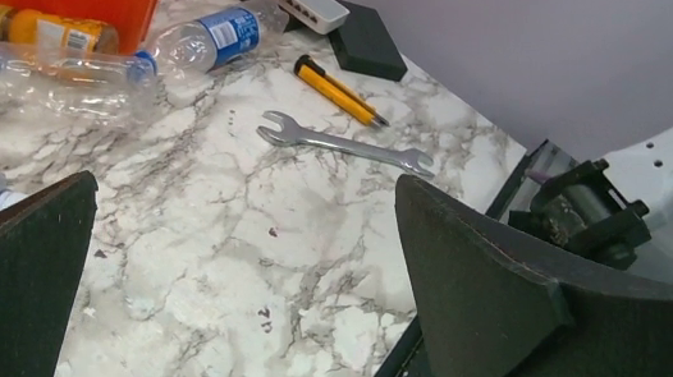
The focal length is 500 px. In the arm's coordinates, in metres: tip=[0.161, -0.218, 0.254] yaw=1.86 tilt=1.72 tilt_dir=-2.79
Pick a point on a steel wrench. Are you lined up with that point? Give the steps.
Steel wrench: pixel (293, 134)
Where the gripper would land if lowered vertically: below the picture
Gap right in the picture ≈ 0.123 m
Gap up in the picture ≈ 0.311 m
Picture right, in the arm's axes = (cos(yaw), sin(yaw)) = (cos(1.86), sin(1.86)) = (-0.285, 0.958)
Picture up, in the arm's axes = (-sin(yaw), cos(yaw)) = (-0.958, -0.285)
Move = gap right × picture right + gap up × picture up = 0.123 × (-0.285, 0.958) + 0.311 × (-0.958, -0.285) = (-0.333, 0.029) m
Target = tip + move = (0.161, -0.218) + (-0.333, 0.029) = (-0.172, -0.189) m
Length of the move = √((-0.333)² + 0.029²) = 0.334 m
Lined up (within 0.02 m)? 0.334 ≥ 0.02, so no
